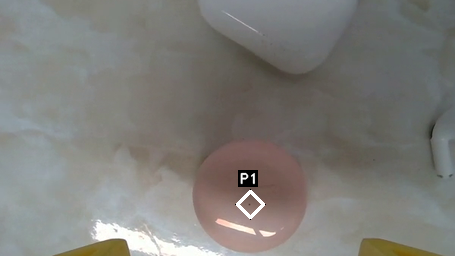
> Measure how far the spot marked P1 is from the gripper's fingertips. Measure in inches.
1.2
